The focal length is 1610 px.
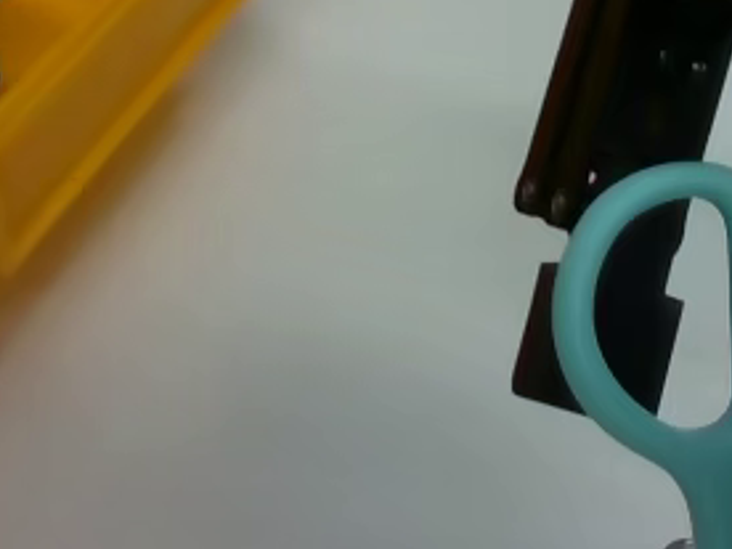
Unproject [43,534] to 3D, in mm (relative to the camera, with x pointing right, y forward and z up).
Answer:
(-63, 321, -51)

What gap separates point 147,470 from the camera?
332mm

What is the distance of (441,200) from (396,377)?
5.5cm

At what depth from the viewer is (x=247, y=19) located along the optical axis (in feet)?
1.400

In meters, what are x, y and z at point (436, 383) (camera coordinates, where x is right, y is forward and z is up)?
(0.015, 0.352, -0.024)

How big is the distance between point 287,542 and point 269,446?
23mm

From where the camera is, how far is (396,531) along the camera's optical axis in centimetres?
32.7

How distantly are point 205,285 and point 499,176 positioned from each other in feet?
0.261

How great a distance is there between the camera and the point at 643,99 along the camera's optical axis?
225 mm

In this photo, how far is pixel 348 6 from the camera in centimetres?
43.3

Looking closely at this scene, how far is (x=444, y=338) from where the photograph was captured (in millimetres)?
360

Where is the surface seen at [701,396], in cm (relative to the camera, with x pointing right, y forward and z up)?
(7.3, 35.4, -2.7)

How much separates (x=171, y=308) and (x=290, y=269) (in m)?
0.029

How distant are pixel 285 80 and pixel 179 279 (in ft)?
0.237

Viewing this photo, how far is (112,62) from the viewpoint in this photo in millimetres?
340

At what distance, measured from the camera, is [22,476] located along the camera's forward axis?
0.330m

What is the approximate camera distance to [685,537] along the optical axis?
0.330 meters
